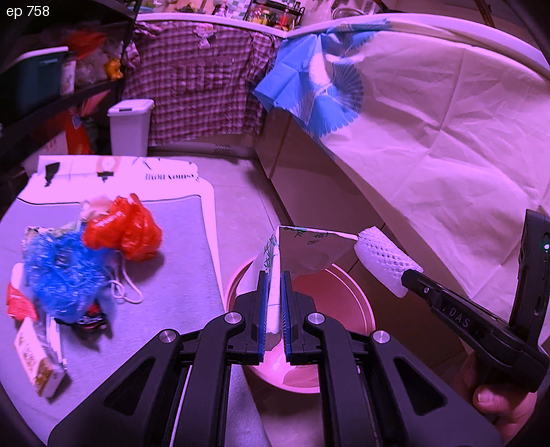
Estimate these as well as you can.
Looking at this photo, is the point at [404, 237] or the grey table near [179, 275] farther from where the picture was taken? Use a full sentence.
Comparing how far the point at [404, 237] and the grey table near [179, 275] are from the camera, the farther is the point at [404, 237].
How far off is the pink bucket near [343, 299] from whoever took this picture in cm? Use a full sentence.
The pink bucket near [343, 299] has a depth from the camera of 37.4 centimetres.
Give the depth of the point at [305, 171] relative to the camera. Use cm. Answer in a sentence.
The distance between the camera and the point at [305, 171] comes out to 68.0 centimetres.
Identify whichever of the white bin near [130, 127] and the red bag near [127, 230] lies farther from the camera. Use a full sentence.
When the white bin near [130, 127] and the red bag near [127, 230] are compared by camera distance, the farther is the white bin.
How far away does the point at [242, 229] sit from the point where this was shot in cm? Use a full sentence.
In this image, the depth of the point at [242, 229] is roughly 80.8 centimetres.
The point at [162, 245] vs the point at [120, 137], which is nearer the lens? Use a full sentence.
Depth-wise, of the point at [162, 245] and the point at [120, 137], the nearer is the point at [162, 245].
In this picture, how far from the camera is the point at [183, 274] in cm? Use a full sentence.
The camera is separated from the point at [183, 274] by 23.4 centimetres.
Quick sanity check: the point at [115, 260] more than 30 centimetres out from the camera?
no
